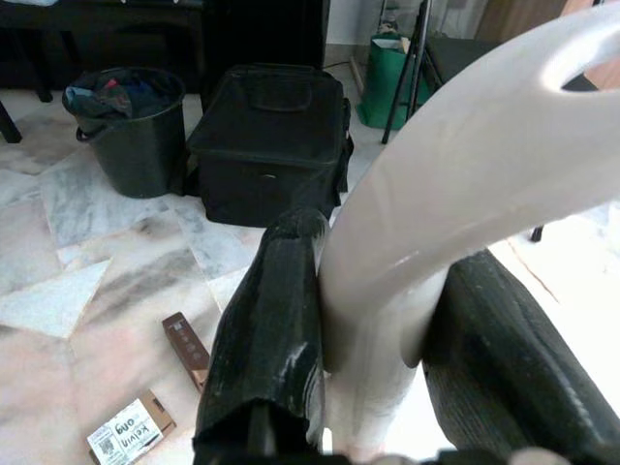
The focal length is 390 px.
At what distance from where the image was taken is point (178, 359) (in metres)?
0.79

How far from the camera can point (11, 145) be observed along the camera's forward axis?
3.944ft

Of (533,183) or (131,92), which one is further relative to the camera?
(131,92)

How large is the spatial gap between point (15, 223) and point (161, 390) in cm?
61.7

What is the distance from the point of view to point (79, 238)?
3.207 feet

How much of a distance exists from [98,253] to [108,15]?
568mm

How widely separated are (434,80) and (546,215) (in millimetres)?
913

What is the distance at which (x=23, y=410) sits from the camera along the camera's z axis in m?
0.72

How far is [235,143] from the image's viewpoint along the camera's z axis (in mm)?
899

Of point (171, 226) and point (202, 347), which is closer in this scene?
point (202, 347)

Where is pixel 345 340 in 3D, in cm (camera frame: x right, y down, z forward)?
(0.6, 2.0, 6.8)

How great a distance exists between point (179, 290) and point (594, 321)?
38.05 inches

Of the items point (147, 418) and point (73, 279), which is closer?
point (147, 418)

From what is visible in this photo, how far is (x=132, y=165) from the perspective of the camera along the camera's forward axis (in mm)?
990

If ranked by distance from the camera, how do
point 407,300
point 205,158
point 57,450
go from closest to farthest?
1. point 407,300
2. point 57,450
3. point 205,158

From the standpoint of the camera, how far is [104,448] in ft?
2.13

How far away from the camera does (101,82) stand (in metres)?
0.97

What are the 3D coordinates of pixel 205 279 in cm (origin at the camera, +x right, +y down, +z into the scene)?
(-24.8, 12.6, 92.1)

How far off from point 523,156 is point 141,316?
0.90m

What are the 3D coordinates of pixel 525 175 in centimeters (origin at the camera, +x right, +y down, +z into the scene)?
(4.1, -1.0, 7.6)

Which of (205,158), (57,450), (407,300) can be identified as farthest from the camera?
(205,158)

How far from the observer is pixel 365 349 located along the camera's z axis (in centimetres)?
6.9

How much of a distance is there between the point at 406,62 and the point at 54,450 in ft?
3.81
